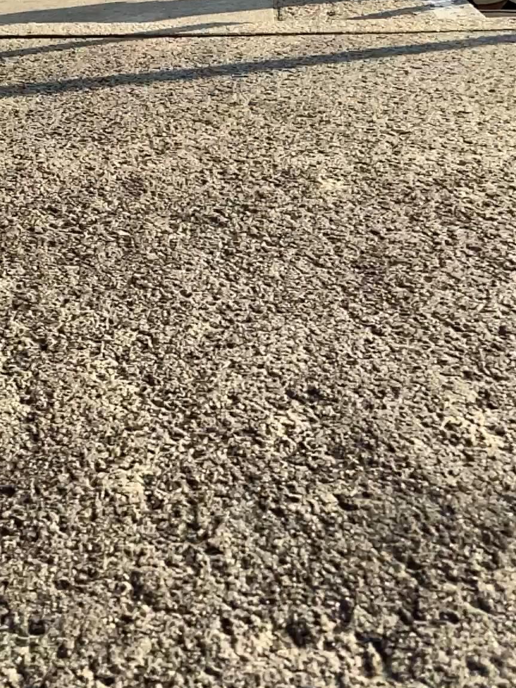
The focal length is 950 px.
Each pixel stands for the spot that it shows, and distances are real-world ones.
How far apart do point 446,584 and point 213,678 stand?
11 cm

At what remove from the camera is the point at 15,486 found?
466 millimetres

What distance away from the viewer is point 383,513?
1.46ft

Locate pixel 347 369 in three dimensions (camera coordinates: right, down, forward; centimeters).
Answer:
(5, 1, 55)

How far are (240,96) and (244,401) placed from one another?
0.61 metres

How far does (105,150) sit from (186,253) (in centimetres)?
25

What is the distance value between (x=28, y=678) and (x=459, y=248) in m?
0.44

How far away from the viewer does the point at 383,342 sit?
0.58m

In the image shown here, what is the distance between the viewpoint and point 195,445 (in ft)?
1.62

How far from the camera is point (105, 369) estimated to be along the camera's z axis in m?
0.56

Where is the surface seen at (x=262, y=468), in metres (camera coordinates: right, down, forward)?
(0.00, 0.06, 0.48)

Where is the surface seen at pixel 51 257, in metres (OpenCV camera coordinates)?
(-0.15, -0.06, 0.68)

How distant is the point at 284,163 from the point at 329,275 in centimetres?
22

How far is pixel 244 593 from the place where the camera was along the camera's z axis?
1.33 ft

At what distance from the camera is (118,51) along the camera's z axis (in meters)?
1.33

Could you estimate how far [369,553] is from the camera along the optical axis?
42 cm

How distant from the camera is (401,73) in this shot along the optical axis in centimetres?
114
